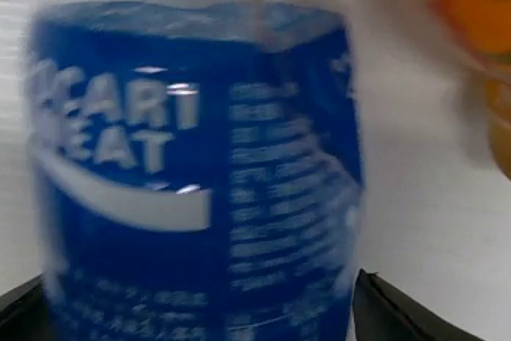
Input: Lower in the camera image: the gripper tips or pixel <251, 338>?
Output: Pixel <251, 338> is lower in the camera image.
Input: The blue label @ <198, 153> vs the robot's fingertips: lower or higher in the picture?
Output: In the picture, the blue label @ <198, 153> appears higher than the robot's fingertips.
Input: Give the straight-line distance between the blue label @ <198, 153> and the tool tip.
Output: Close to 7.1 cm.
